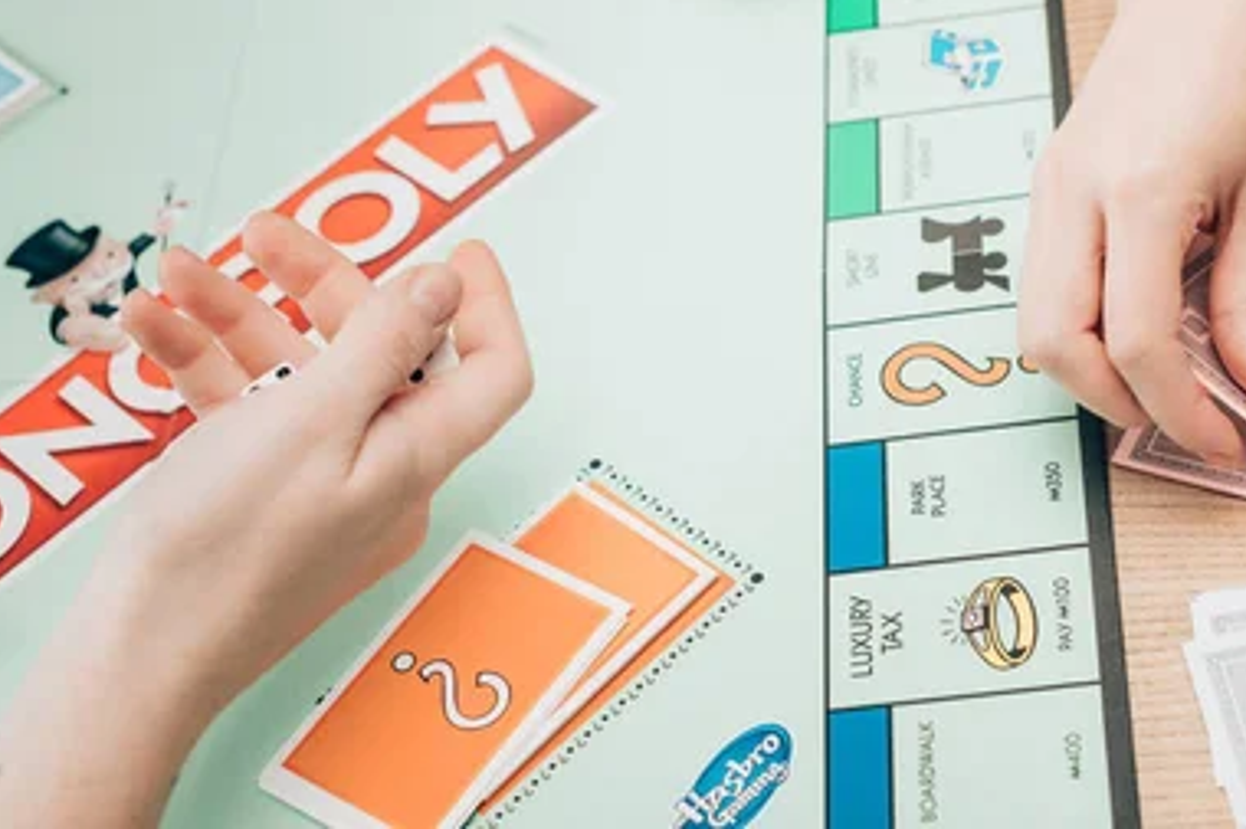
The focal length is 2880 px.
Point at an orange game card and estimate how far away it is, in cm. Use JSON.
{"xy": [627, 575], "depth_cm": 66.3}
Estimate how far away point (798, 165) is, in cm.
72.9
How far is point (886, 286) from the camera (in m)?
0.70
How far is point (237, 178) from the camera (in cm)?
75.7
